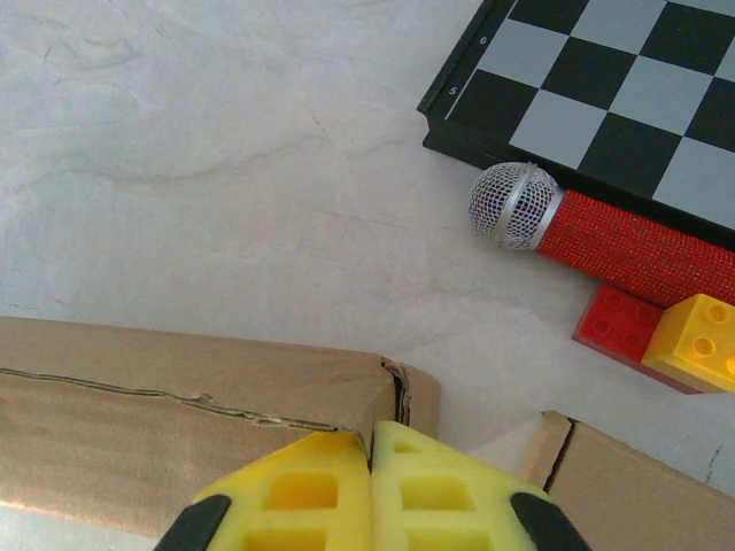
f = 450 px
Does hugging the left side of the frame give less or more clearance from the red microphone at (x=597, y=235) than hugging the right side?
more
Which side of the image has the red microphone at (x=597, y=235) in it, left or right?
right
